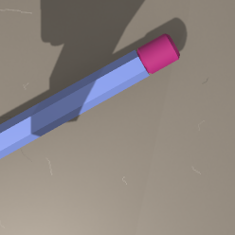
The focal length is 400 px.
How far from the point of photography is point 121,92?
0.410 ft

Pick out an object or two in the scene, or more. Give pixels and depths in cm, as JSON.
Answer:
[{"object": "pencil", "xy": [42, 118], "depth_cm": 12.0}]

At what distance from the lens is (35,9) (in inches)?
4.83

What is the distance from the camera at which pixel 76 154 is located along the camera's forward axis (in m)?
0.130

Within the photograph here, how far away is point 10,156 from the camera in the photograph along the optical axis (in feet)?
0.431

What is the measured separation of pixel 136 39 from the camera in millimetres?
122

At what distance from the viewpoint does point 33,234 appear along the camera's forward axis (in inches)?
5.32
